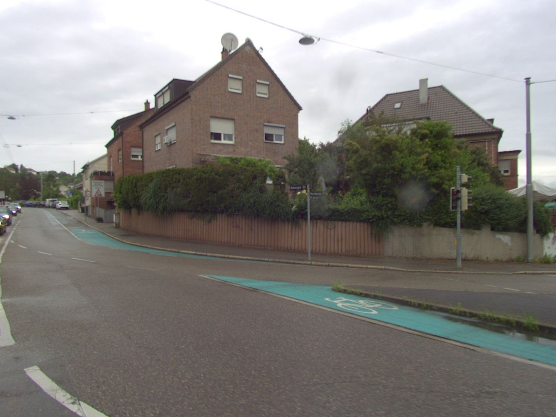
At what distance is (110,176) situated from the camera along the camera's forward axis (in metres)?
41.6

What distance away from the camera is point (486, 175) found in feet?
72.0

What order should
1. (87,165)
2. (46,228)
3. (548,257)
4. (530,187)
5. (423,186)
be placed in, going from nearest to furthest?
(423,186), (548,257), (530,187), (46,228), (87,165)

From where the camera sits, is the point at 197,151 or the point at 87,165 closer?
the point at 197,151

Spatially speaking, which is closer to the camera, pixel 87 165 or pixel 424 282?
pixel 424 282

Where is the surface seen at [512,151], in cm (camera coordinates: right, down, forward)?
(1910, -454, 3330)

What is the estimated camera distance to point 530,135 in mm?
19896

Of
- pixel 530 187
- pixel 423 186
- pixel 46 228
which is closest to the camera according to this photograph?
pixel 423 186

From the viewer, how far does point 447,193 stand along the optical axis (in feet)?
60.8

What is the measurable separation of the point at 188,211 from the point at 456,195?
13378 millimetres

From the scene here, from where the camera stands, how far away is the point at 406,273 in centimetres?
1380

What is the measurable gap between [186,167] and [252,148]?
189 inches

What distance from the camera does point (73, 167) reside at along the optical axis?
75.7 meters

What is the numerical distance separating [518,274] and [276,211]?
10.1m

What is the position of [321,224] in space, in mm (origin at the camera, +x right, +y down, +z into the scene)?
(2066, 769, 18954)

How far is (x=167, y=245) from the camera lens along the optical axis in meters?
20.8

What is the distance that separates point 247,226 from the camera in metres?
19.8

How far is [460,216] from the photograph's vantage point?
18667 mm

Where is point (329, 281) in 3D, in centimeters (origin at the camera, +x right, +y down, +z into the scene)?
(139, 197, 1080)

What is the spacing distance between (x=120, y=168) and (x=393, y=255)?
2985cm

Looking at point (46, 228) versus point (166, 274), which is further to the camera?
point (46, 228)

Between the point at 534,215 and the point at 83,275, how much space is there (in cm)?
2038

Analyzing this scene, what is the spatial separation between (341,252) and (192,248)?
745cm
